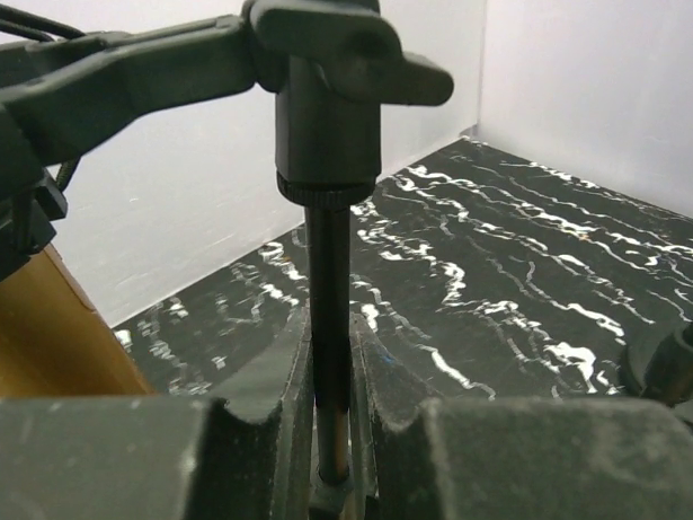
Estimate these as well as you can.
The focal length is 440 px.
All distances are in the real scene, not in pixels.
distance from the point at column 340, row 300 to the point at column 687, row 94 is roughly 556 millimetres
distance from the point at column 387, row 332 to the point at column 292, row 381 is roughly 359 millimetres
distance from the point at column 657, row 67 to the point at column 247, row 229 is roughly 502 millimetres
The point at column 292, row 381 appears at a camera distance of 85 millimetres.
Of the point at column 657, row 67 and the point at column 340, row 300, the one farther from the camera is the point at column 657, row 67.
